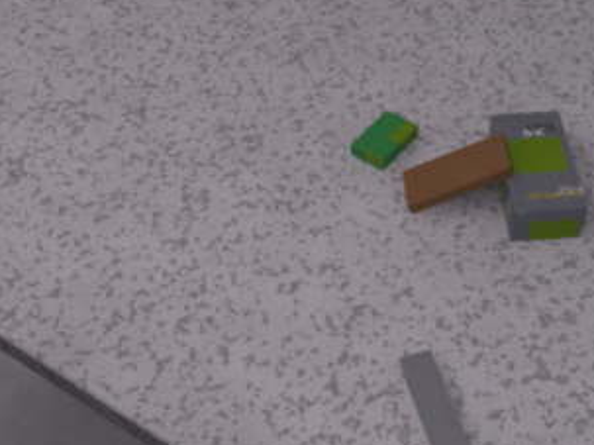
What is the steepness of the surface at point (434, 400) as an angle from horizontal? 0 degrees.
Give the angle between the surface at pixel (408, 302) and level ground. 0 degrees.
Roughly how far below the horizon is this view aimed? 48 degrees.
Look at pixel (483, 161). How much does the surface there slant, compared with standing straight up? 65 degrees.
